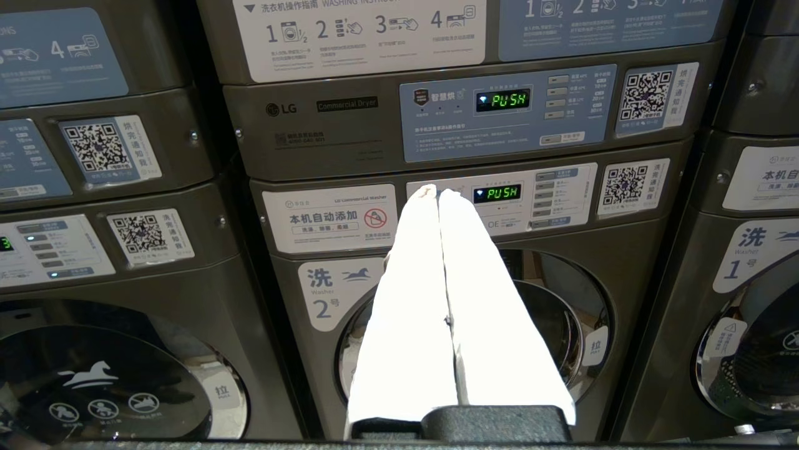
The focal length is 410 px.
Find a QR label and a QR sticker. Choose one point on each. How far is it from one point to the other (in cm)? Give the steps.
QR label: at (148, 230), depth ≈ 59.4 cm
QR sticker: at (645, 97), depth ≈ 55.2 cm
Gap across the image ≈ 72.5 cm
Depth gap = 59.4 − 55.2 = 4.2 cm
Straight-line distance = √(gap across the image² + depth gap²) = √(72.5² + 4.2²) = 72.6 cm
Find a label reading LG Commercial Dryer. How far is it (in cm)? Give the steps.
Position in the image: (317, 38)
Edges: (242, 41), (485, 41)
Span in the image = 485 − 242 = 243 px
Actual span ≈ 28.6 cm
Depth = focal length × actual span ÷ span in the image = 410 × 28.6 ÷ 243 = 48.3 cm
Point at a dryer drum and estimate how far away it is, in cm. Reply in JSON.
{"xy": [107, 370], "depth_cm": 74.3}
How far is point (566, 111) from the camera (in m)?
0.543
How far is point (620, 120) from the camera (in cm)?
56.3
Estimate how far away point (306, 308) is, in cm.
69.0
